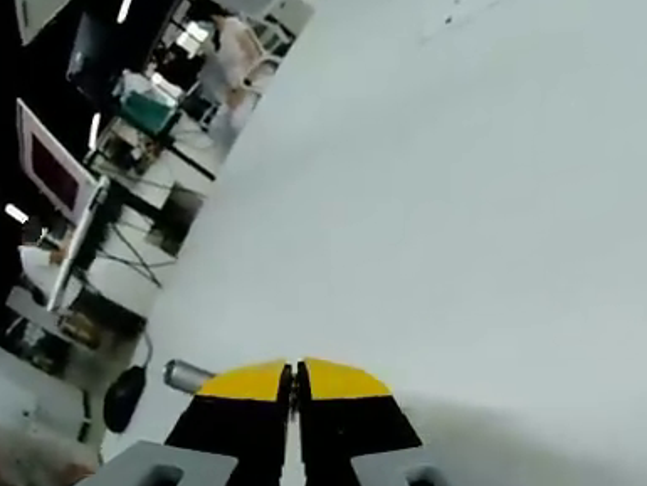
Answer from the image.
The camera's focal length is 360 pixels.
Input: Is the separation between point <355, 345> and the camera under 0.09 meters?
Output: no
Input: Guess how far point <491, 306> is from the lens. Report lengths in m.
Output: ~0.148 meters
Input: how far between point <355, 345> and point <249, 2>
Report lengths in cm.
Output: ~606.7 centimeters
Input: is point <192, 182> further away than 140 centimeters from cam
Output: yes
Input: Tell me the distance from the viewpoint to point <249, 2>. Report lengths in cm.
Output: ~466.7 centimeters
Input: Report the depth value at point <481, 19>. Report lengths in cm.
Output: ~25.3 centimeters
